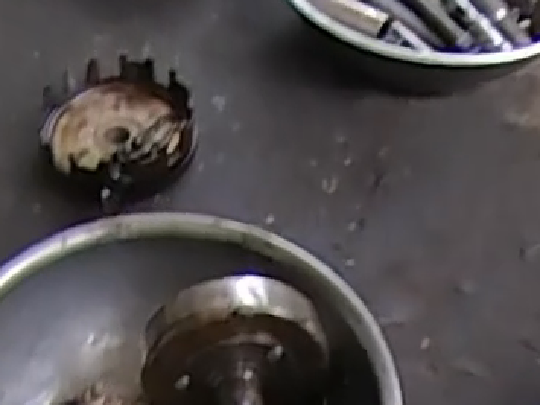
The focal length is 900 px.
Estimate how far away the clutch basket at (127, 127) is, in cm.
67.6
